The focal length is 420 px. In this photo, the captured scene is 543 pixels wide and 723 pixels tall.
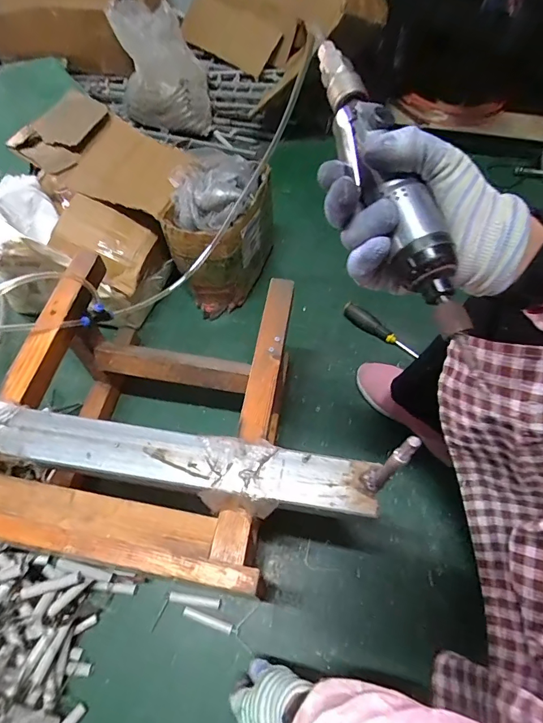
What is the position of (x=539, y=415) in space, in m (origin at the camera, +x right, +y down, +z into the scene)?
(0.256, 0.051, 0.396)

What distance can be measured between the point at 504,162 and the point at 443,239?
108.8 cm

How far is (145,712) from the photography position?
59.7 centimetres

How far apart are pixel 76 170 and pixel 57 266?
0.20 metres

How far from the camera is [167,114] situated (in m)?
1.11

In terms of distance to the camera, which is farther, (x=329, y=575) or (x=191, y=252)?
(x=191, y=252)

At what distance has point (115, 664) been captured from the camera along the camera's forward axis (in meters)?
0.62

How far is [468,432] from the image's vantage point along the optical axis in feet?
1.61

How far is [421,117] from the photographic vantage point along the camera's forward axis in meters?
1.09

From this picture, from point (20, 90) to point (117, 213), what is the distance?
67.8cm

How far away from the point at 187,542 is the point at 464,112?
1.18 meters

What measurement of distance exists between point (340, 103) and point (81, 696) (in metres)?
0.79

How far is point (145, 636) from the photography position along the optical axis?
63.2cm

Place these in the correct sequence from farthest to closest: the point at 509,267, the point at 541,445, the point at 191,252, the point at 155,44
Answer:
the point at 155,44 → the point at 191,252 → the point at 541,445 → the point at 509,267

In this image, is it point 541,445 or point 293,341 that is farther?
point 293,341

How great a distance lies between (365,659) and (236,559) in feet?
1.11

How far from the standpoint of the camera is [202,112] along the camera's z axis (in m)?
1.15

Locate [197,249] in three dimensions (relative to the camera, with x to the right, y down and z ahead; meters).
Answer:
(-0.134, -0.206, 0.763)

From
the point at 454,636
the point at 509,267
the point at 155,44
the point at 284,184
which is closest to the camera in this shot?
the point at 509,267

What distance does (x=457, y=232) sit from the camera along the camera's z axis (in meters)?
0.27

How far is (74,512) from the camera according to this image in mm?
470

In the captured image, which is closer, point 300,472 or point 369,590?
point 300,472

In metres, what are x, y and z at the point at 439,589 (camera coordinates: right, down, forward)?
(0.261, 0.353, 0.652)
